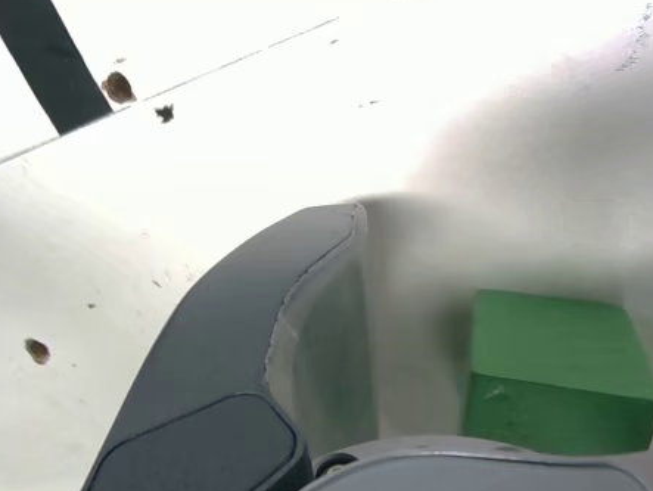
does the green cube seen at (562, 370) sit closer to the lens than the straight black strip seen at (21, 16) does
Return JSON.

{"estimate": true}

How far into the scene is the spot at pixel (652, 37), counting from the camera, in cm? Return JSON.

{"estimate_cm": 12.1}

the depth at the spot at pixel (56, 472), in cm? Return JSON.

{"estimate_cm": 23.2}

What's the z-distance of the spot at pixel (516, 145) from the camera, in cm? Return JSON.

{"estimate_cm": 13.7}

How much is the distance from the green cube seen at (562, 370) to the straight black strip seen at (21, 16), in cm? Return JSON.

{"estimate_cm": 16.0}

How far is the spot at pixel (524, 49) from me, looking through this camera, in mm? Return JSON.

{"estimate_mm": 128}

